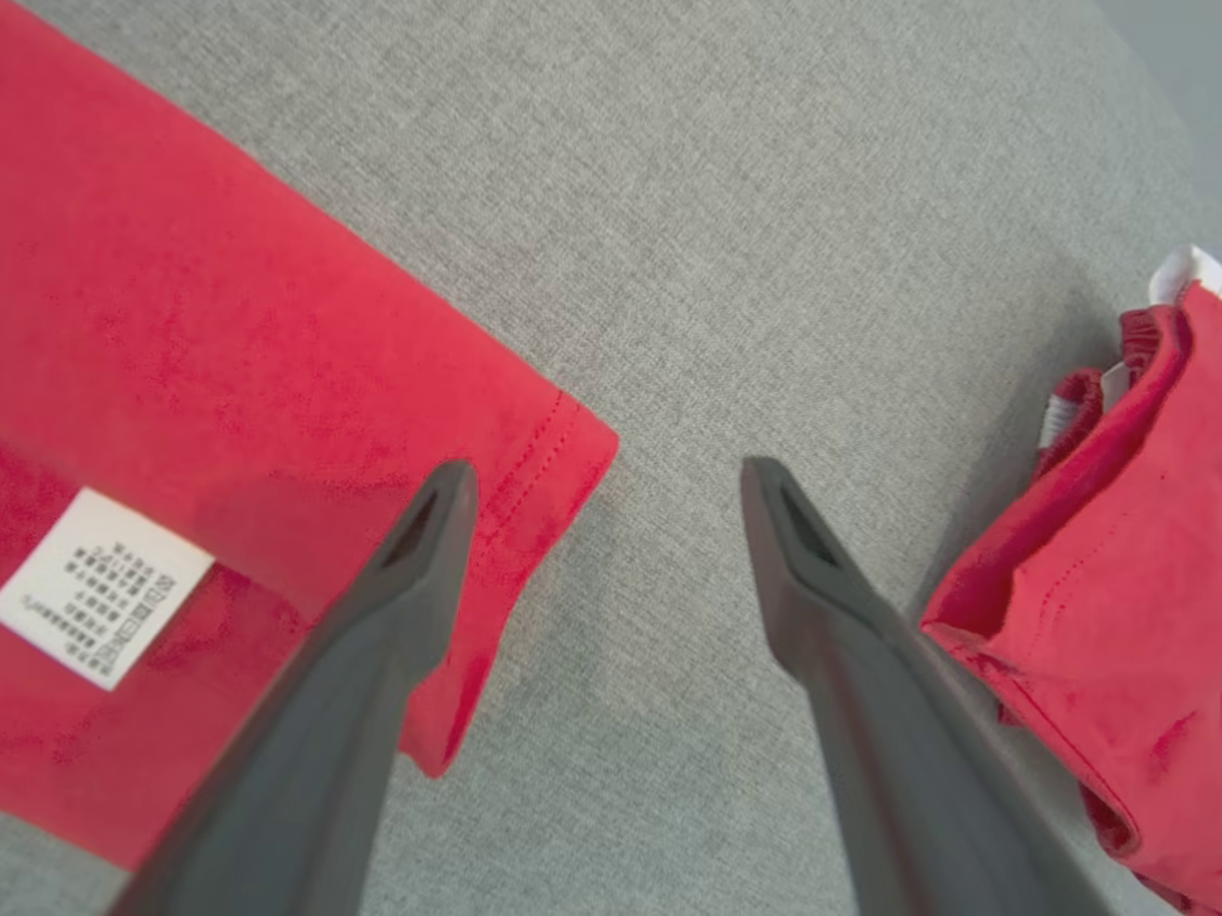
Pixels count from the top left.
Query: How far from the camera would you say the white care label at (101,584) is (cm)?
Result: The camera is 11.8 cm from the white care label at (101,584).
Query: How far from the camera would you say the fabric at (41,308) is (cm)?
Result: The camera is 11.3 cm from the fabric at (41,308).
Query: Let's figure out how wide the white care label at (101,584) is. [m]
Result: 0.025 m or so.
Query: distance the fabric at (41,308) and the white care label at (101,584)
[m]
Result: Straight line: 0.050 m.
